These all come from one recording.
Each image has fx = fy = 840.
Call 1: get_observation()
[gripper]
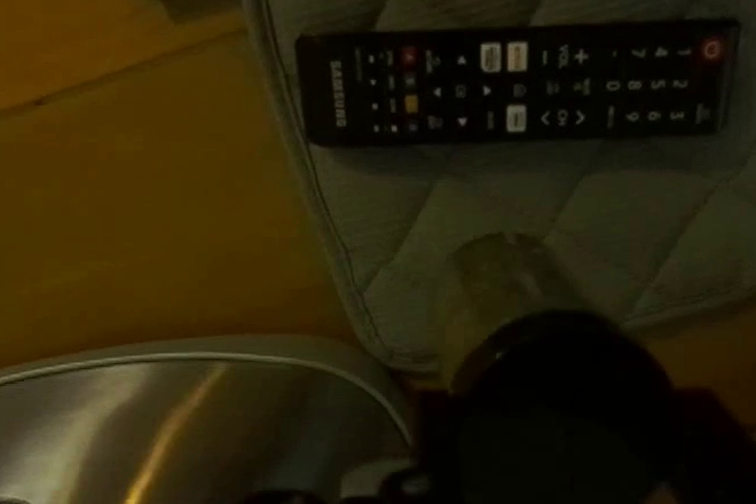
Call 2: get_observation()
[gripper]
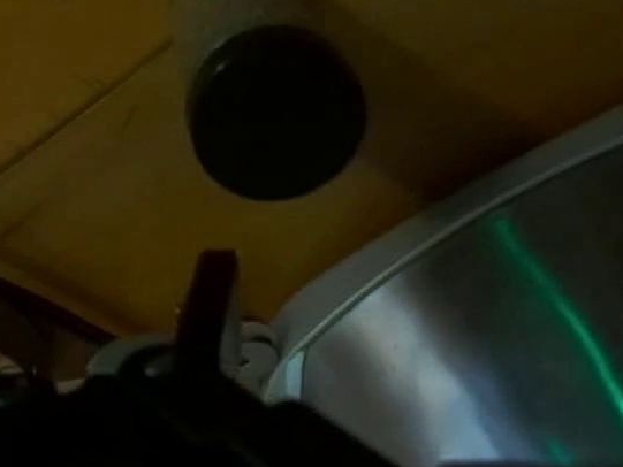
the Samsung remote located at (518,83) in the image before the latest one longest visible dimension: 6.7 inches
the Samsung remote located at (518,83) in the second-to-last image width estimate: 1.7 inches
